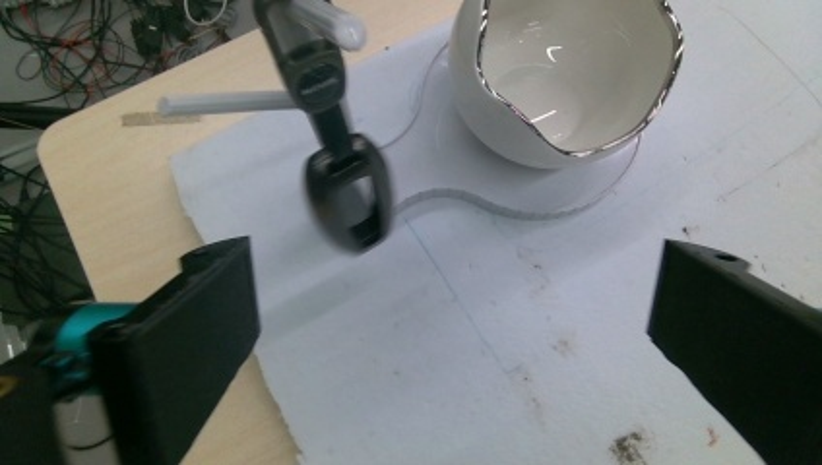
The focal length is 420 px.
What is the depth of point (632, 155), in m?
0.309
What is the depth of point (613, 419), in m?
0.269
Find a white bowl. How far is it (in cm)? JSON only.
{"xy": [563, 64], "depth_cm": 30.9}
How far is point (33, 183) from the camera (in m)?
0.951
